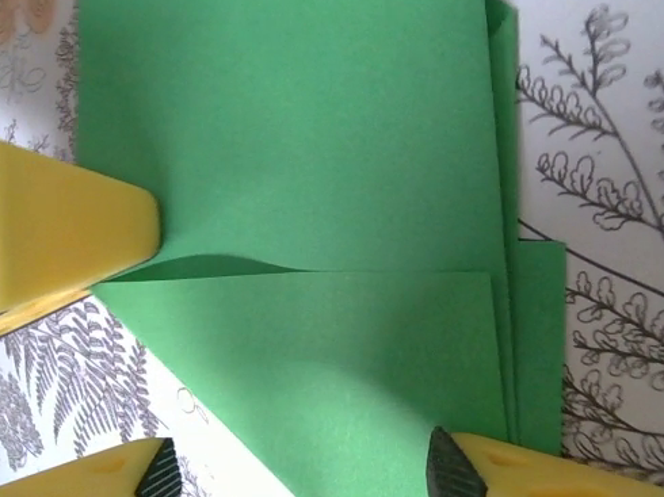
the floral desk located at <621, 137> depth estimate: 7.8 centimetres
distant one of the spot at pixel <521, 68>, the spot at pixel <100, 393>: The spot at pixel <100, 393>
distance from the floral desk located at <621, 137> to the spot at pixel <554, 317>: 2.9 centimetres
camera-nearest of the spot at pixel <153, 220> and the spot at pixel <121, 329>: The spot at pixel <153, 220>
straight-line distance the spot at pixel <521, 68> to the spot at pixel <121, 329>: 14.8 centimetres
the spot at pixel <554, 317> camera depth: 8.6 centimetres
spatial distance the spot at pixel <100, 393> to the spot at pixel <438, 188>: 15.8 centimetres
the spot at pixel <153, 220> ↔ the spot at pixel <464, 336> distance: 7.7 centimetres
